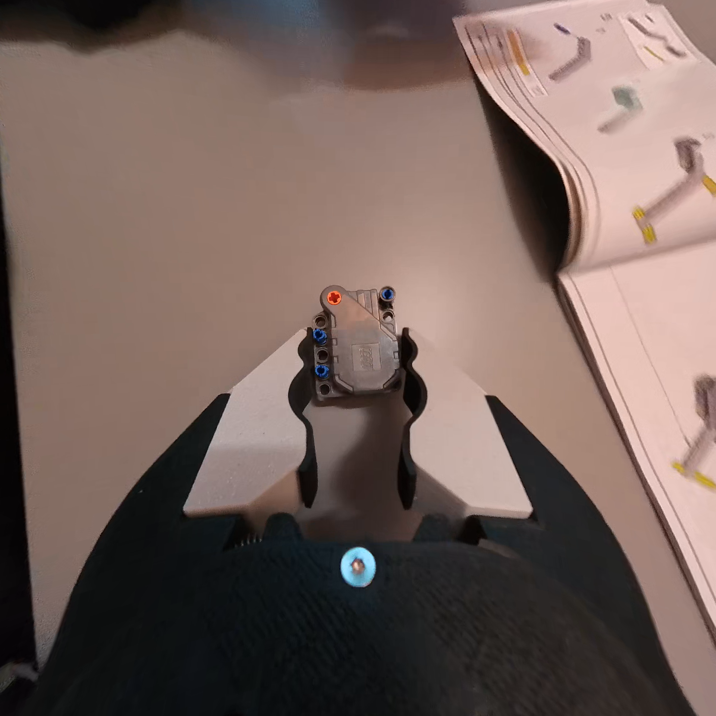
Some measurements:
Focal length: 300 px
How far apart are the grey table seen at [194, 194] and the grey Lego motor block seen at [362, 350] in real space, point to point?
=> Just about 13.1 cm.
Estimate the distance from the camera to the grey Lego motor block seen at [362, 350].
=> It's about 13.1 cm away.
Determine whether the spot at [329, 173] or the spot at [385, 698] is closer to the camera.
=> The spot at [385, 698] is nearer the lens.
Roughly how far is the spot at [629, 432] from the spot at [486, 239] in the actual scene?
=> About 12.5 cm, straight-line.
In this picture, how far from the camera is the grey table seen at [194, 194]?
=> 16.6 cm or so.
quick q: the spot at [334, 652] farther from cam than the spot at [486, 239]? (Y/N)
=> N
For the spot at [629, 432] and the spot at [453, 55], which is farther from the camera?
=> The spot at [453, 55] is further away.
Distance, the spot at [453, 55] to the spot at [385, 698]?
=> Somewhere around 28.1 cm.
